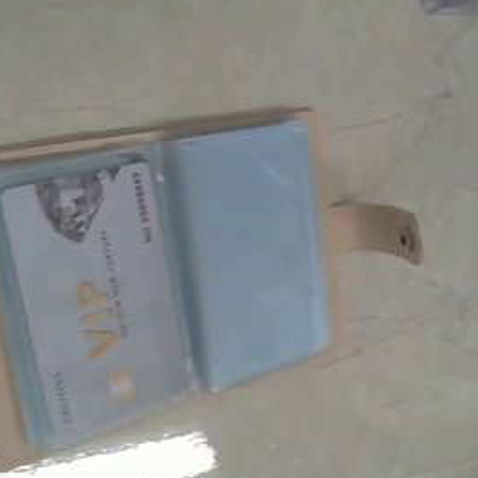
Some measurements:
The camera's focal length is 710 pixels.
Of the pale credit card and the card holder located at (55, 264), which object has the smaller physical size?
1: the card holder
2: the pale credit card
2
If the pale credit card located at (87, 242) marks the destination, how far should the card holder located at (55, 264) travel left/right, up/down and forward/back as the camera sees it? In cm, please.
1.0cm to the right / 0.7cm up / 0.6cm forward
